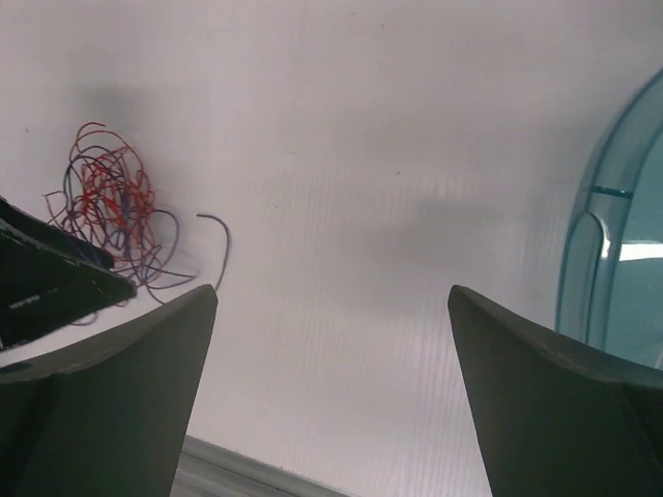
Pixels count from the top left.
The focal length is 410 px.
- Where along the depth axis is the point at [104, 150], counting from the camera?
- roughly 15.1in
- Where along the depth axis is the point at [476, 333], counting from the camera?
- roughly 4.9in
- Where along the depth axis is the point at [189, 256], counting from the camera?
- roughly 14.3in
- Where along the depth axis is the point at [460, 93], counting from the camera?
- roughly 11.0in
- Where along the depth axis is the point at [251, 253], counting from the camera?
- roughly 13.5in
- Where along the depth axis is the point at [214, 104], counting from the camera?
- roughly 13.5in
